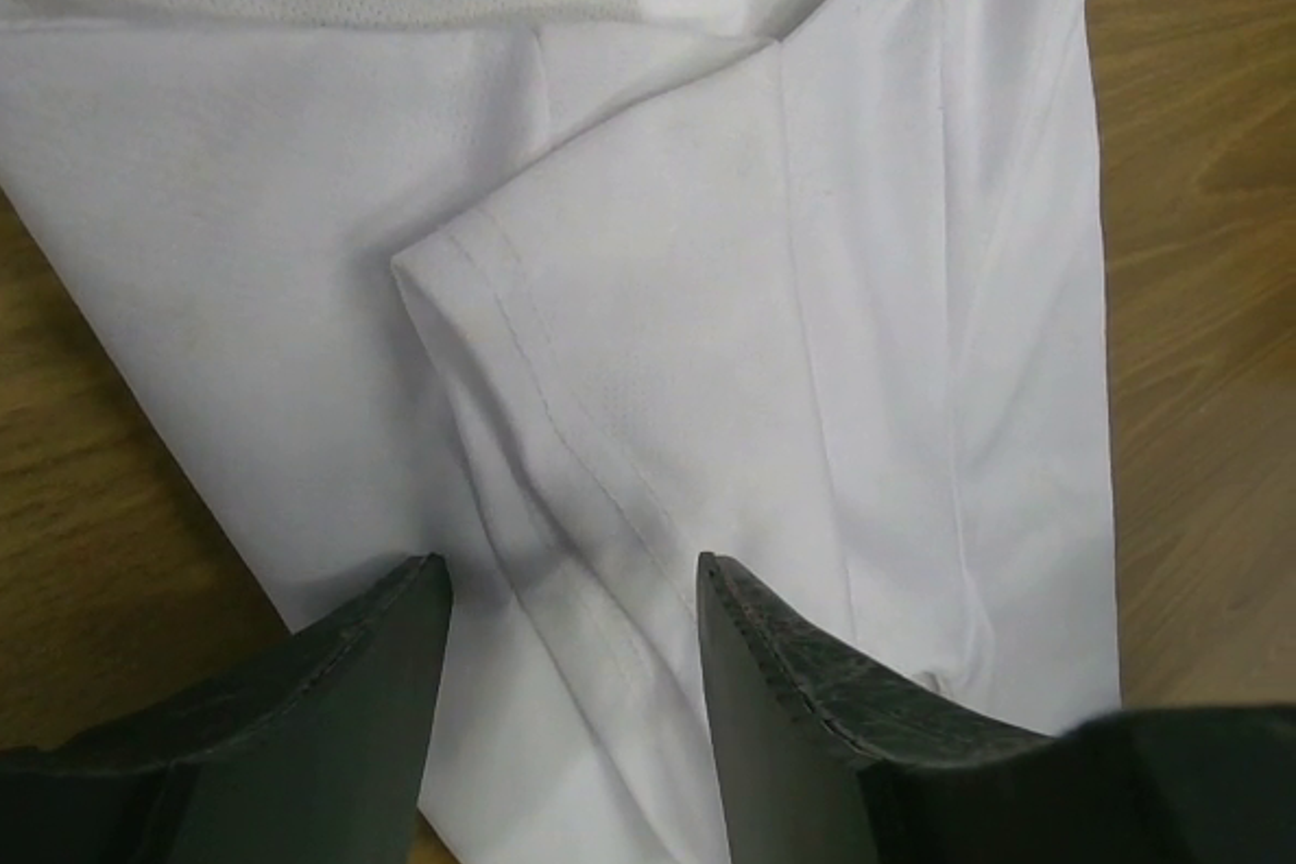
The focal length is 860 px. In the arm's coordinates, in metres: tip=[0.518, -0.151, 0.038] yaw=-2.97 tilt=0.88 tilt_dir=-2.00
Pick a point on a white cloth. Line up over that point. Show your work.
White cloth: at (566, 306)
Spot straight below the gripper: (546, 558)
Gap right in the picture ≈ 0.003 m
Gap up in the picture ≈ 0.045 m
Picture right, in the arm's axes = (cos(yaw), sin(yaw)) = (cos(-2.97), sin(-2.97)) = (-0.985, -0.171)
Picture up, in the arm's axes = (-sin(yaw), cos(yaw)) = (0.171, -0.985)
Move = gap right × picture right + gap up × picture up = 0.003 × (-0.985, -0.171) + 0.045 × (0.171, -0.985) = (0.005, -0.045) m
New position = tip + move = (0.518, -0.151) + (0.005, -0.045) = (0.523, -0.196) m
Distance to move = √(0.005² + (-0.045)²) = 0.045 m
Lined up already (within 0.02 m)? 0.045 ≥ 0.02, so no
